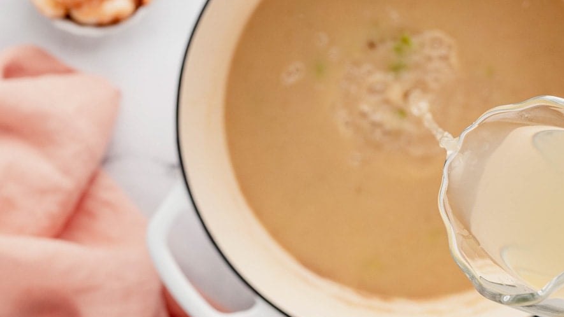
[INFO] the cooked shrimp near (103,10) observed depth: 0.640 metres
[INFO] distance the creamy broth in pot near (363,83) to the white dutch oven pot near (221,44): 0.087 metres
